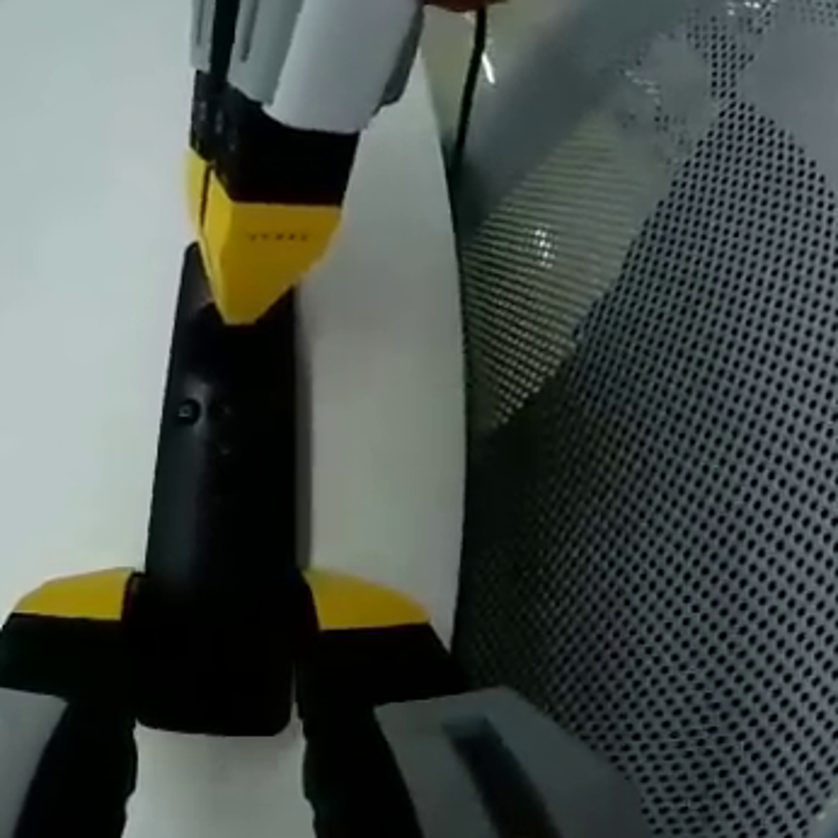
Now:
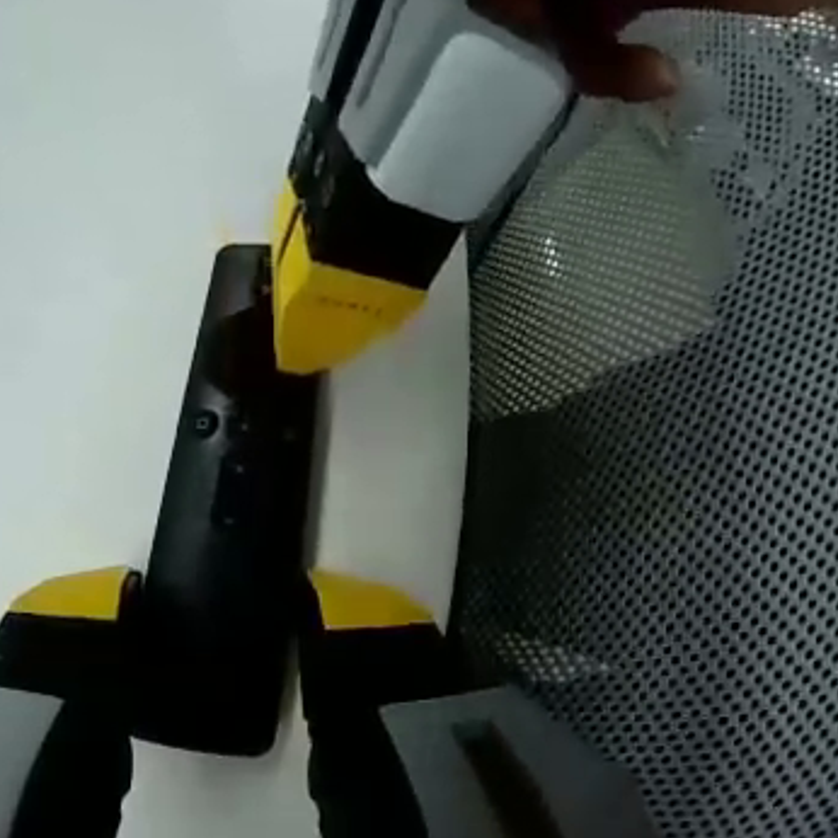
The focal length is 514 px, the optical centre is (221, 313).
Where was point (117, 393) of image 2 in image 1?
[106, 392]
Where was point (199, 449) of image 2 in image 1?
[184, 437]
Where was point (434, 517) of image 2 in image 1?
[421, 500]
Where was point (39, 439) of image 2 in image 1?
[33, 440]
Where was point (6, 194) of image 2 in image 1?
out of view
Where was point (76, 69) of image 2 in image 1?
[59, 83]
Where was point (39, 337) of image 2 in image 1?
[30, 342]
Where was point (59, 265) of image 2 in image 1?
[47, 272]
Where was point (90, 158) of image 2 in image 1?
[75, 169]
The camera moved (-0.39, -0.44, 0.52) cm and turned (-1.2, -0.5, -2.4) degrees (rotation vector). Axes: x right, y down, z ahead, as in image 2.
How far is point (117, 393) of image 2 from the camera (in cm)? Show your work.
Match in image 1: (106, 392)
Lens distortion: small
Corrected for the turn = (106, 392) rotated by (1.2, 0.5, 2.4) degrees = (108, 376)
Shift in y = 376 - 393 = -17 px
Pixels from centre = 376 - 313 = 63 px
Depth = (focal length * move down - pixels from centre * move ahead) / shift = (514 * (-0.44) - 63 * 0.52) / (-17) = (-226.16 - 32.76) / (-17) = -258.92 / (-17) = 15.2 cm
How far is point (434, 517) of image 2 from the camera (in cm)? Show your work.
Match in image 1: (421, 500)
Lens distortion: too large to triangulate
Depth by eye ≈ 13.0 cm
